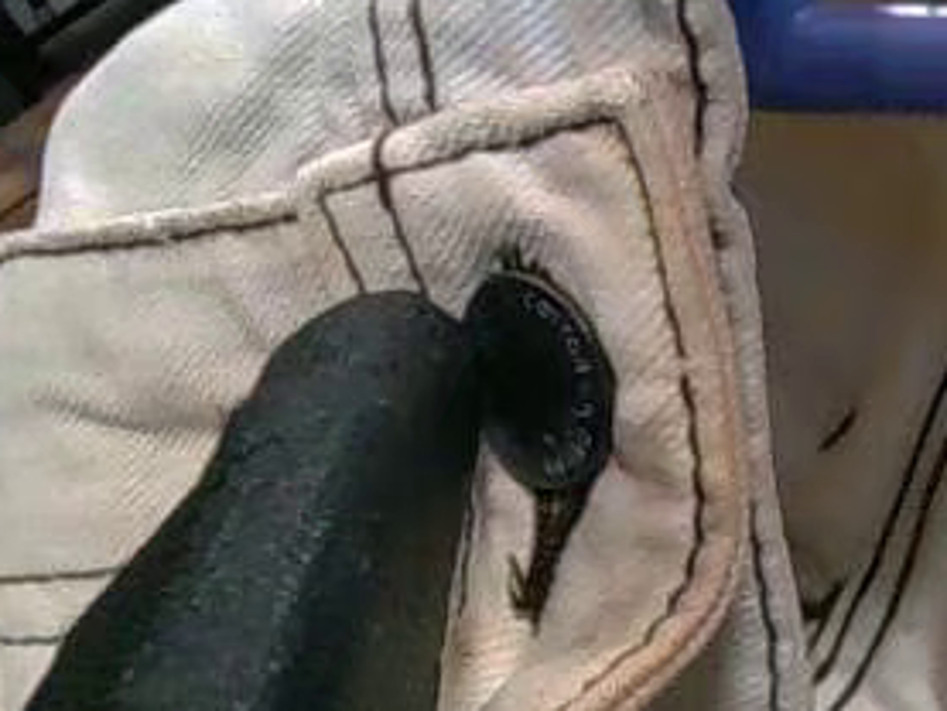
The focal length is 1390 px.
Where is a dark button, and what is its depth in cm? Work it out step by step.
Position in the image: (545, 377)
Endpoints: (528, 276), (559, 485)
Span in pixels = sqrt((559 - 528)^2 + (485 - 276)^2) = 211 px
True span: about 1.5 cm
Depth = focal length * true span / span in pixels = 1390 * 1.5 / 211 = 9.9 cm
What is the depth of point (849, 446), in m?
0.14
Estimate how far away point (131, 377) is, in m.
0.13
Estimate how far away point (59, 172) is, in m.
0.15
